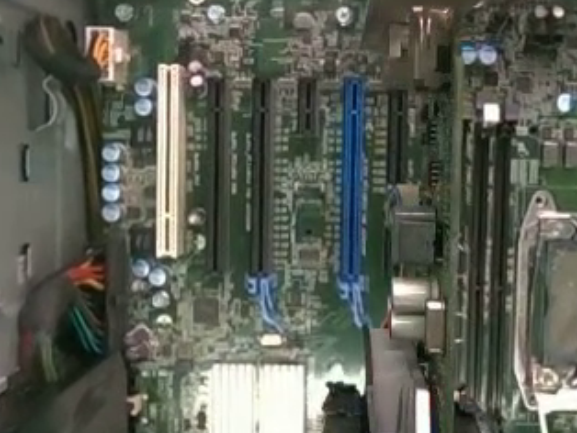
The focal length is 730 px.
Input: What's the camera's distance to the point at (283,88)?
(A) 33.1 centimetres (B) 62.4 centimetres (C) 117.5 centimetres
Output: (A) 33.1 centimetres
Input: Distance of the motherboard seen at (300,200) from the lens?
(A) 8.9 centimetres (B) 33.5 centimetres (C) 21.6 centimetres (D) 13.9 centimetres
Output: (B) 33.5 centimetres
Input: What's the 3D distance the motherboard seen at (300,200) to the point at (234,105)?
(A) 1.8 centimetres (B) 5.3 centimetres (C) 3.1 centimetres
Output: (B) 5.3 centimetres
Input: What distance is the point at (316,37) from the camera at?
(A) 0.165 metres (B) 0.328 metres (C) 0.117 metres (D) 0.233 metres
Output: (B) 0.328 metres
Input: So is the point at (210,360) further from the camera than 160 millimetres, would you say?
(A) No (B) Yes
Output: (B) Yes
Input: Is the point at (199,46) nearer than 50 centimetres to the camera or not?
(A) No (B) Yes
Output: (B) Yes
